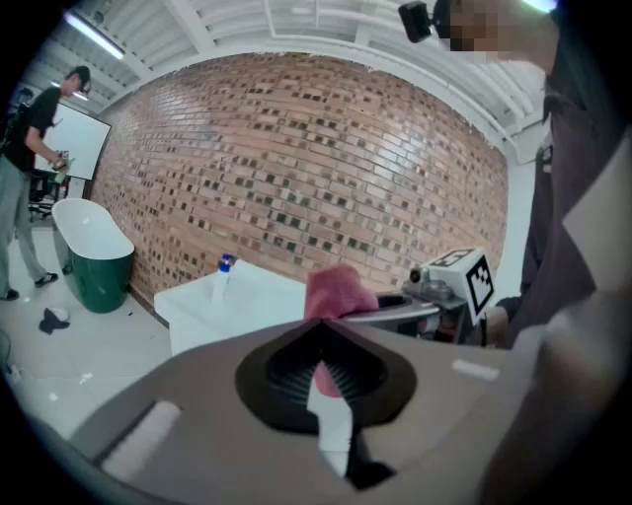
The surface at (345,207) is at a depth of 75.1 cm.
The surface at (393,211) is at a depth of 75.2 cm.
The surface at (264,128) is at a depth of 71.1 cm.
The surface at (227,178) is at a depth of 73.7 cm.
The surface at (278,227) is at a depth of 76.1 cm.
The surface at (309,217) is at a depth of 75.6 cm.
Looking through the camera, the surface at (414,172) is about 73.2 cm away.
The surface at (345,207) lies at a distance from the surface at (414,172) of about 49.0 cm.
